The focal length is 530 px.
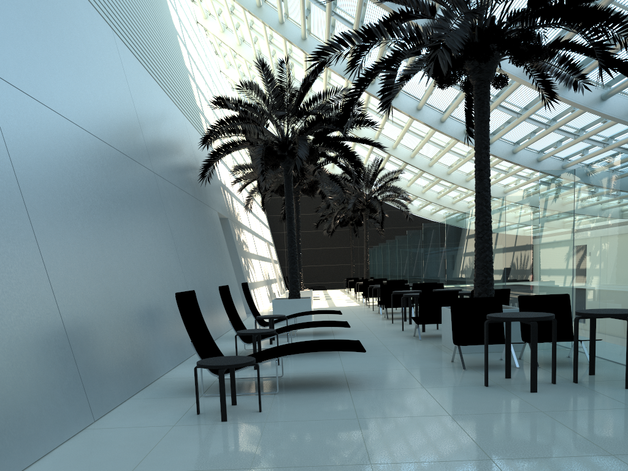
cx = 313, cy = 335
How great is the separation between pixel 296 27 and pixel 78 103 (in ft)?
48.5

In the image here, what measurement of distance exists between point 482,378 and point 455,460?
2844mm

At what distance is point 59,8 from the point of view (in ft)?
22.9

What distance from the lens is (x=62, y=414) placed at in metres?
4.48

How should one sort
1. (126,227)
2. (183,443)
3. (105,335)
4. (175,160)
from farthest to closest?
(175,160) → (126,227) → (105,335) → (183,443)

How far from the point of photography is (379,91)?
276 inches

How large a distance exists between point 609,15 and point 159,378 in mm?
8210

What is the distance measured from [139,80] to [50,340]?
7.70 metres

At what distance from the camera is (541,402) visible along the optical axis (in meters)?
5.07

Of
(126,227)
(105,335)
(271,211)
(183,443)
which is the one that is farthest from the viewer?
(271,211)

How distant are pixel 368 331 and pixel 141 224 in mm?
5321

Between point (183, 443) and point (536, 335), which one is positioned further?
point (536, 335)

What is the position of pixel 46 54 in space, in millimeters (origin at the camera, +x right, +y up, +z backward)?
(-3077, 3227, -6147)

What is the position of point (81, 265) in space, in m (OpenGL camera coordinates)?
(-2.44, 0.72, -5.60)

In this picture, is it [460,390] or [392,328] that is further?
[392,328]

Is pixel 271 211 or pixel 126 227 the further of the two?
pixel 271 211

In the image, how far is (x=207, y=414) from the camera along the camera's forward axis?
201 inches

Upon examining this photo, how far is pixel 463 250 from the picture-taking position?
1350 cm

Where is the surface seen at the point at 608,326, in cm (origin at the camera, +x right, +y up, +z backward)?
(387, 11, -703)

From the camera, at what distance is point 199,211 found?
12.9 meters

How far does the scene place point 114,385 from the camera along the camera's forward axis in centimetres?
565

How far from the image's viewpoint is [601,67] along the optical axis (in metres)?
6.68

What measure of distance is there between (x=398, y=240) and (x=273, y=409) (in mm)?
17728
